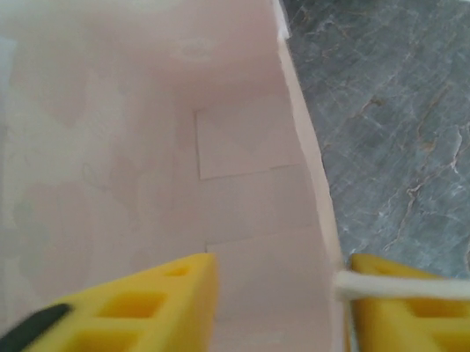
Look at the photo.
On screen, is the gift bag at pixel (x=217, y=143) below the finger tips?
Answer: no
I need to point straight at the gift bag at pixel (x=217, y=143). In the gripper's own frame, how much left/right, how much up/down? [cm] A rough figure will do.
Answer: 7 to the left, then 8 down
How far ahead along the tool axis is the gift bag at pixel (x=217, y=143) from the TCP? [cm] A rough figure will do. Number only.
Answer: 25
